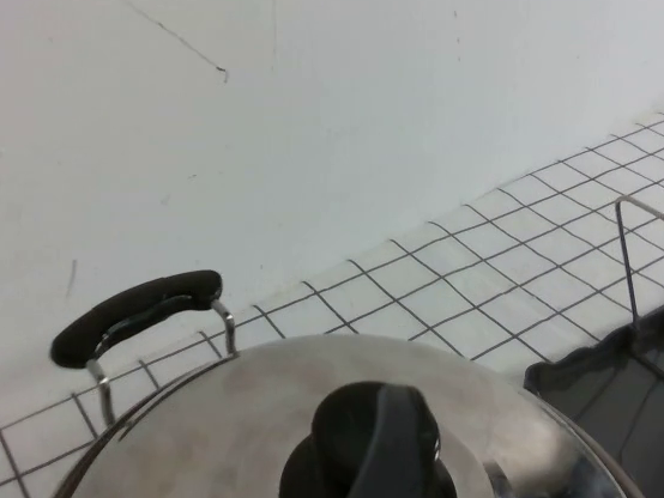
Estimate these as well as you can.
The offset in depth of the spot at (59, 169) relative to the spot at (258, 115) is -74 millimetres.
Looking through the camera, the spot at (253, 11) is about 441 millimetres away.
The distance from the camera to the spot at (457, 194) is 687 millimetres.
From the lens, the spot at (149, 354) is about 537 millimetres away.
